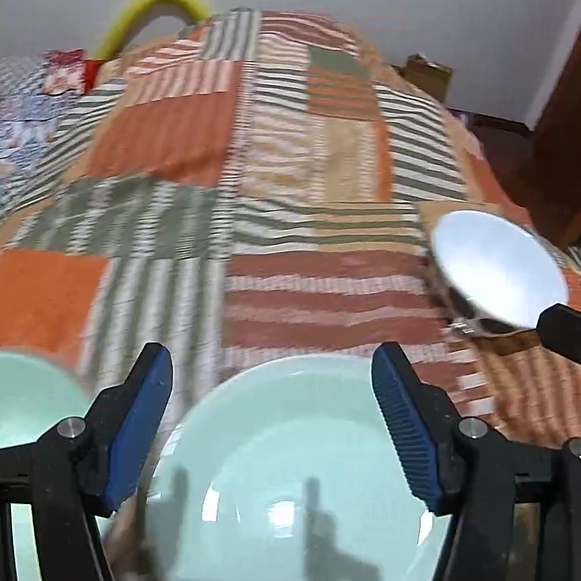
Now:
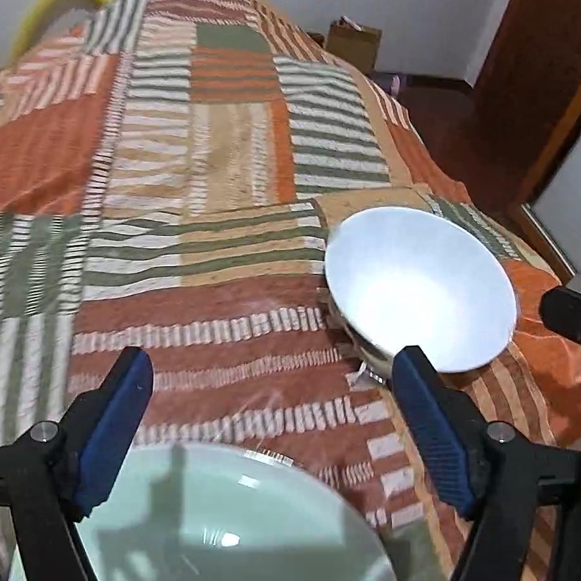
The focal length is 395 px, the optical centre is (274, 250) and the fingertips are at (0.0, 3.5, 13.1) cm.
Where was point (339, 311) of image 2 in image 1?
[442, 280]
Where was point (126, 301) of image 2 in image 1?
[270, 256]
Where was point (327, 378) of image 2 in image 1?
[428, 329]
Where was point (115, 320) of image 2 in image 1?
[263, 269]
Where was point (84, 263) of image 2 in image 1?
[232, 224]
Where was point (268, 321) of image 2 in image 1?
[383, 283]
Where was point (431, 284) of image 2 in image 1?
[504, 276]
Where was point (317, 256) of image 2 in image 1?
[419, 242]
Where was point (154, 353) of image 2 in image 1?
[296, 297]
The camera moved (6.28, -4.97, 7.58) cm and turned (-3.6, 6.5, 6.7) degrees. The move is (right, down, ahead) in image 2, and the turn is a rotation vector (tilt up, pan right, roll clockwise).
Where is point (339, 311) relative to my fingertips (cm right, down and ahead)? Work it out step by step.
Match in image 1: (442, 280)
Lens distortion: small
With the camera's turn undone = (442, 280) rotated by (3.6, -6.5, -6.7) degrees = (392, 238)
Shift in y = 238 - 311 = -73 px
Pixels from centre = 238 - 250 = -12 px
Depth = (focal length * move down - pixels from centre * move ahead) / shift = (395 * (-4.97) - (-12) * 7.58) / (-73) = (-1963.15 - (-90.96)) / (-73) = -1872.19 / (-73) = 25.6 cm
Right of the camera: about 4.3 cm
Down from the camera: about 4.1 cm
From the fingertips = (right, down, depth) - fingertips = (4.3, 4.1, 25.6) - (0.0, 3.5, 13.1) = (4.3, 0.6, 12.5) cm
Is that point where the fingertips would close? no
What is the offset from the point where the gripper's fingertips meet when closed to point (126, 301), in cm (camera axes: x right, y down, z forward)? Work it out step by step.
Match in image 1: (270, 256)
Lens distortion: too large to triangulate
Depth: about 26.6 cm
Right of the camera: about -10.5 cm
Down from the camera: about 3.6 cm
From the fingertips = (right, down, depth) - fingertips = (-10.5, 3.6, 26.6) - (0.0, 3.5, 13.1) = (-10.5, 0.1, 13.5) cm
Is that point where the fingertips would close? no
